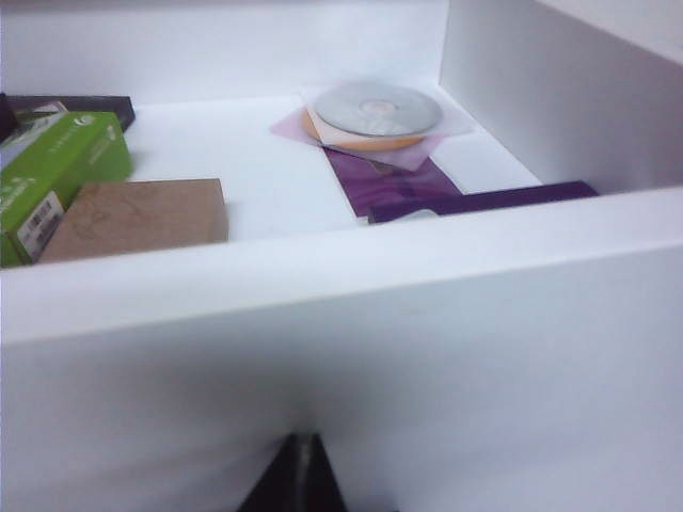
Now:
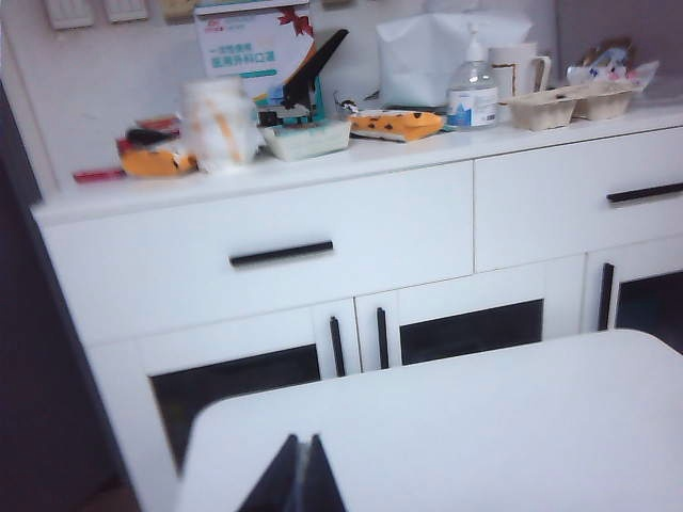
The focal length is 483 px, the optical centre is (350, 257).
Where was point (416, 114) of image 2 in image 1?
out of view
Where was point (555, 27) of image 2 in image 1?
out of view
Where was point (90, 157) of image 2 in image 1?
out of view
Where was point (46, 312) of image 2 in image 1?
out of view
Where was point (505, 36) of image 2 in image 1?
out of view
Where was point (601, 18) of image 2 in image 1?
out of view
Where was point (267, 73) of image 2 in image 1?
out of view
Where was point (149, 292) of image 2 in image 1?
out of view
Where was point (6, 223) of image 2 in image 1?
out of view
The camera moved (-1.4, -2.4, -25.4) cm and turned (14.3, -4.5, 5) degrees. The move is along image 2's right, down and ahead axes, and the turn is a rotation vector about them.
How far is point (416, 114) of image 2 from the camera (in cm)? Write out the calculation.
Match in image 1: out of view, so can't triangulate
Estimated depth ≈ 78.4 cm
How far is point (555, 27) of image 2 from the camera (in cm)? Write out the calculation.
Match in image 1: out of view, so can't triangulate
Estimated depth ≈ 134.5 cm
